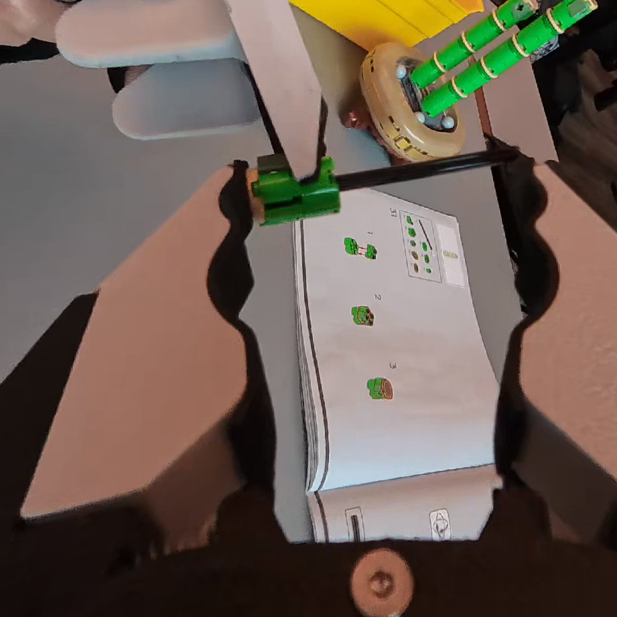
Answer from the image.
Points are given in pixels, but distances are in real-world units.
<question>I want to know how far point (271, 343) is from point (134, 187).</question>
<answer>~107 mm</answer>
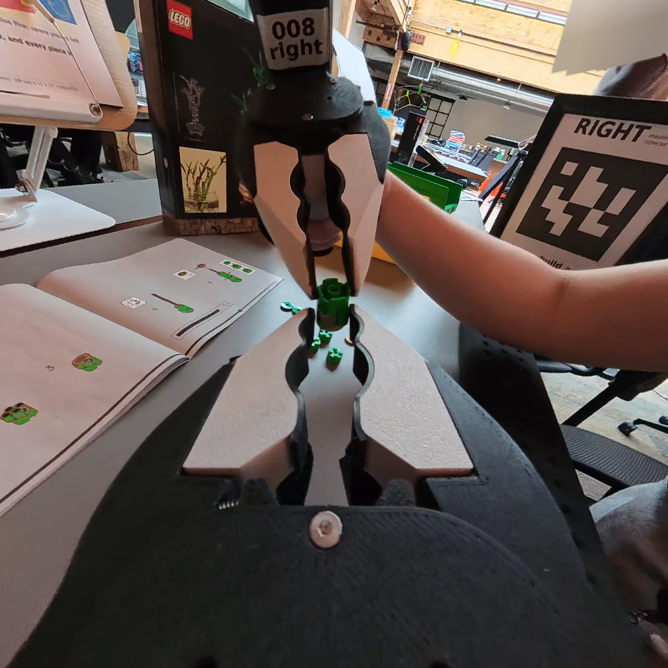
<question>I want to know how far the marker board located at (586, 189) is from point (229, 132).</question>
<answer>~594 mm</answer>
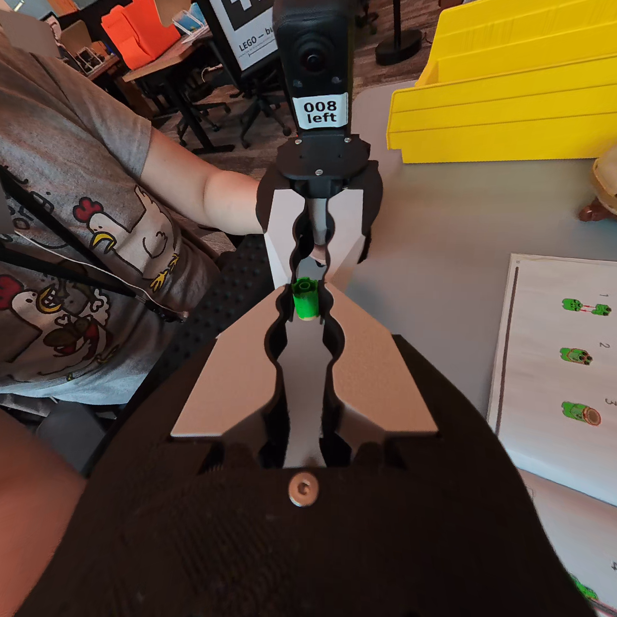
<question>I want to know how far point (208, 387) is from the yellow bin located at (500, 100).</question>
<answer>~391 mm</answer>
